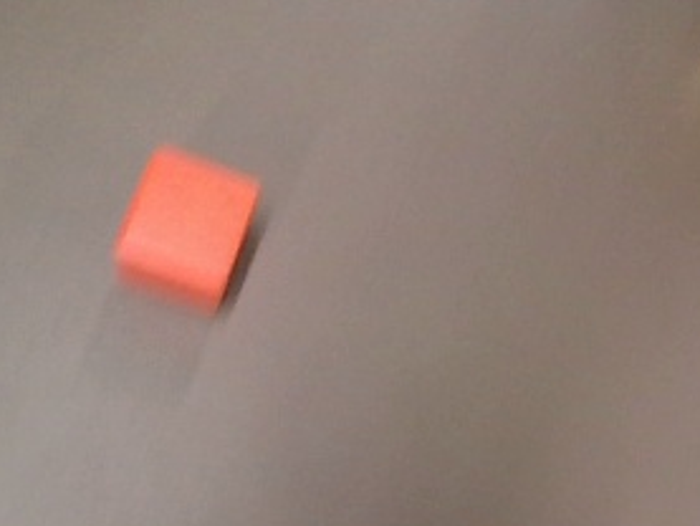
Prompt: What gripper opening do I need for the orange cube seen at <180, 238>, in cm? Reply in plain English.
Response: The orange cube seen at <180, 238> measures 5.2 centimetres across.

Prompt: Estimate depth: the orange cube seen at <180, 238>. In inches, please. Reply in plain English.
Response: The estimated depth of the orange cube seen at <180, 238> from the camera is 17.5 inches.

